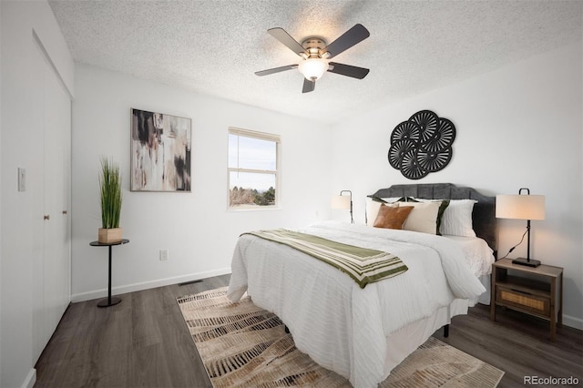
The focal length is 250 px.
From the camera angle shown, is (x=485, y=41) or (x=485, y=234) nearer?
(x=485, y=41)

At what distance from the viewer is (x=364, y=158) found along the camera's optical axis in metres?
4.31

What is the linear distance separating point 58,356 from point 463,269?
300 centimetres

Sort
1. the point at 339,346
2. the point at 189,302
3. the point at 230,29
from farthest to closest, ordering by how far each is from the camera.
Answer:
the point at 189,302, the point at 230,29, the point at 339,346

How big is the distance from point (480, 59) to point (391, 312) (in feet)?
8.83

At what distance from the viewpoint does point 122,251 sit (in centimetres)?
293

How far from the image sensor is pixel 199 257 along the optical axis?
3459 mm

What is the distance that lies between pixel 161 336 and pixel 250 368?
2.83 ft

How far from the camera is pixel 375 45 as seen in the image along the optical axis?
2.34 metres

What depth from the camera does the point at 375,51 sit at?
7.96ft

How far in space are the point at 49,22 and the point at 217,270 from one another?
3025mm

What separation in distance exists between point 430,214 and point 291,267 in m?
1.81

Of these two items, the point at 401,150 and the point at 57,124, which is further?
the point at 401,150

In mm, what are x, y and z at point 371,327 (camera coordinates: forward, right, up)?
(1317, 418, -701)

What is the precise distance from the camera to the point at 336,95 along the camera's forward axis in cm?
353

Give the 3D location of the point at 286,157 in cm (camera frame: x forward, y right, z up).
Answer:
(441, -9, 65)

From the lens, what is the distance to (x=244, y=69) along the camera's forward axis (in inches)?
111

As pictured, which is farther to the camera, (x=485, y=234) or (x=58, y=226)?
(x=485, y=234)

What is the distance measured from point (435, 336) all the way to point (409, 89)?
2867 mm

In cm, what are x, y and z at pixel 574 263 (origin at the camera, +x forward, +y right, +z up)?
(229, 258, -63)

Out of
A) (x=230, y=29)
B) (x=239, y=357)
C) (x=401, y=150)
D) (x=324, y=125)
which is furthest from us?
(x=324, y=125)

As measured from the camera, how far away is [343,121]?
4754 mm

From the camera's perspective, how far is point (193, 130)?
3.43m
